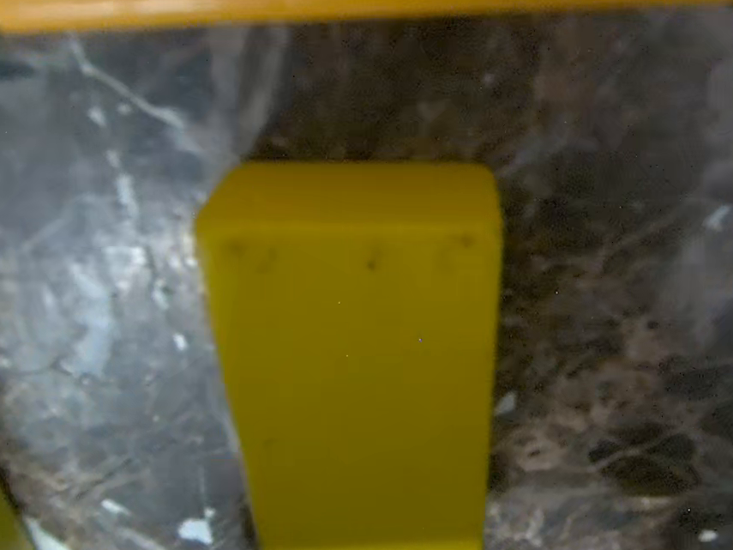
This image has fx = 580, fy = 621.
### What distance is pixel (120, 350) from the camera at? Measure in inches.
3.3 in

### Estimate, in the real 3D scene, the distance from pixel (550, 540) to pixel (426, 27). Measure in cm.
8.1 cm

